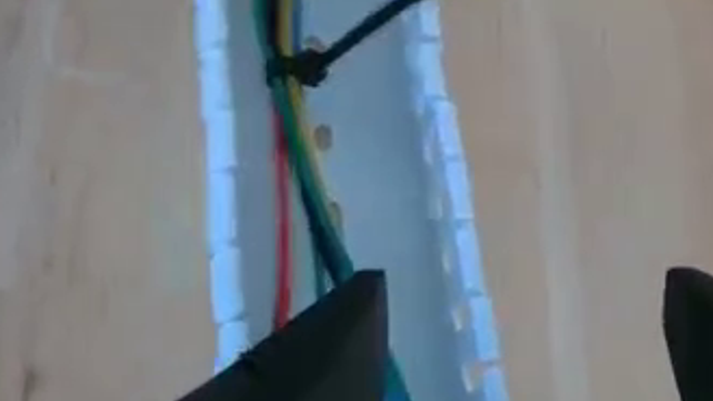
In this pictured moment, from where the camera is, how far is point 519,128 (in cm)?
18.4

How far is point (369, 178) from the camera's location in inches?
6.96

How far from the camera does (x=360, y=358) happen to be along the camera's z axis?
3.30 inches

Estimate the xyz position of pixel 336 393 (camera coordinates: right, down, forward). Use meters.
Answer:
(-0.002, 0.020, 0.075)

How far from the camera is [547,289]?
0.562 feet

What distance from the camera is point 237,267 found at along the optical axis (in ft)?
0.568

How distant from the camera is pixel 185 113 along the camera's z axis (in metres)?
0.182

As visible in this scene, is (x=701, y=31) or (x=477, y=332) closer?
(x=477, y=332)

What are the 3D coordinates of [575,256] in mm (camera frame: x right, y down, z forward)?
(56, 14, 174)

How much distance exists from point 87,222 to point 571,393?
0.121 metres

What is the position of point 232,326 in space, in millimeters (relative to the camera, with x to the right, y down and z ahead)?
(-28, 29, 169)

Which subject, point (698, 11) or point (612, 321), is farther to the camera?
point (698, 11)

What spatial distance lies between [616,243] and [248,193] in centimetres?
9.4

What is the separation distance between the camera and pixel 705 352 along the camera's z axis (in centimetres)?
8.7

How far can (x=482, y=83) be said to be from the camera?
18.8 centimetres

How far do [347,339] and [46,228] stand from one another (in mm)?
116

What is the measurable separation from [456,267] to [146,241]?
0.073m

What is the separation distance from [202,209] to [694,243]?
0.126 metres

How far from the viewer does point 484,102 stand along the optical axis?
186 mm

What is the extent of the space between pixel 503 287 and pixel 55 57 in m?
0.124
